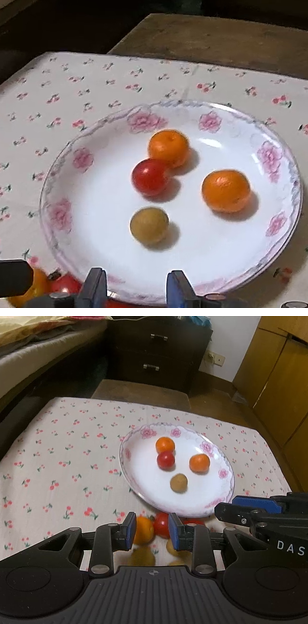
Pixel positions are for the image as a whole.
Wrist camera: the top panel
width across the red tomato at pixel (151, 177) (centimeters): 3
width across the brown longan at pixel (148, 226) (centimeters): 3
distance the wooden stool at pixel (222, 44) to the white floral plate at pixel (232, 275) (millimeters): 349
